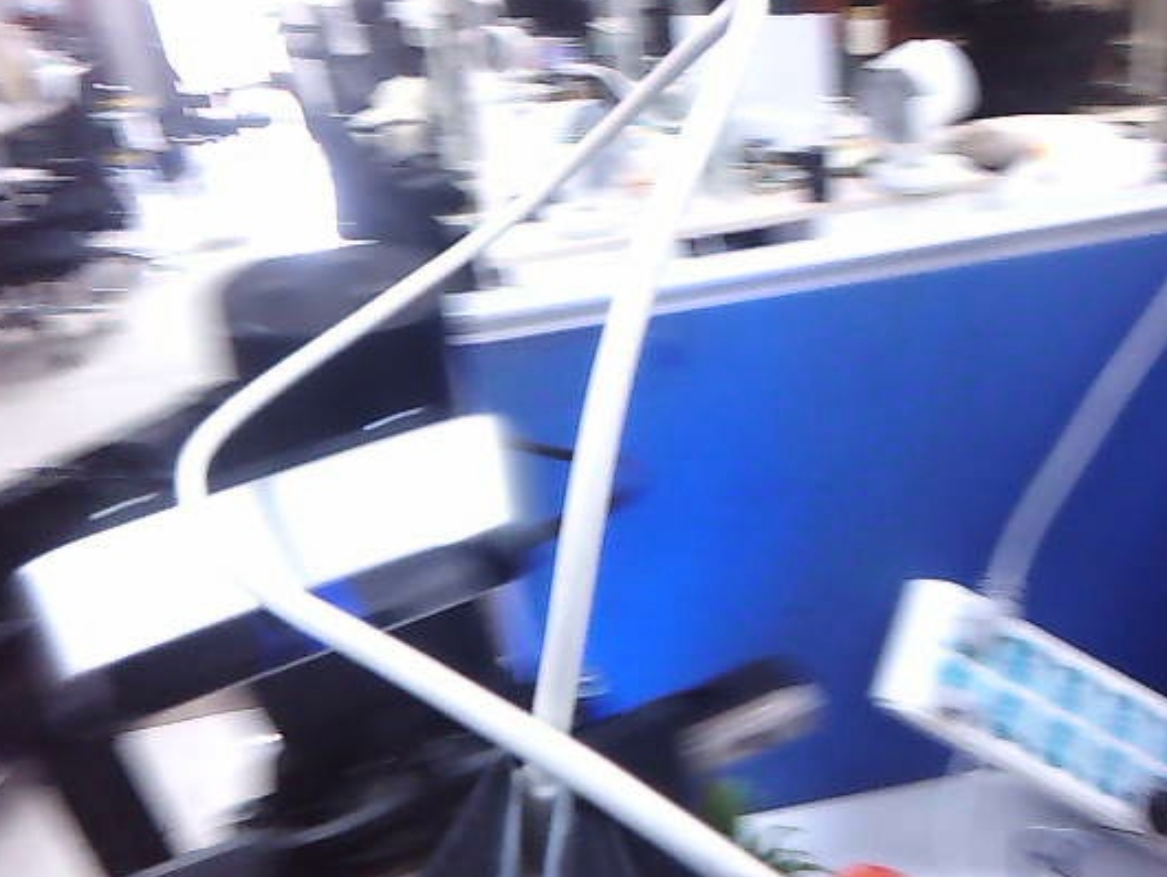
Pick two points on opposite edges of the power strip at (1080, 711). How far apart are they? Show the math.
Actual size ~ 10.2 cm
Opposite edges: (1040, 789), (1104, 666)
Apparent size = sqrt((1104 - 1040)**2 + (789 - 666)**2) = 139 px
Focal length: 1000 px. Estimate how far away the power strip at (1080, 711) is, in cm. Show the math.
Distance = focal length * actual size / apparent size = 1000 * 10.2 / 139 = 73.4 cm
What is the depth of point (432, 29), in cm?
367.2
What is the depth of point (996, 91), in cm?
390.6
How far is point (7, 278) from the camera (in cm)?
369.3
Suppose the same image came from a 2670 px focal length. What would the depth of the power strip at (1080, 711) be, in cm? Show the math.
Distance = focal length * actual size / apparent size = 2670 * 10.2 / 139 = 195.9 cm
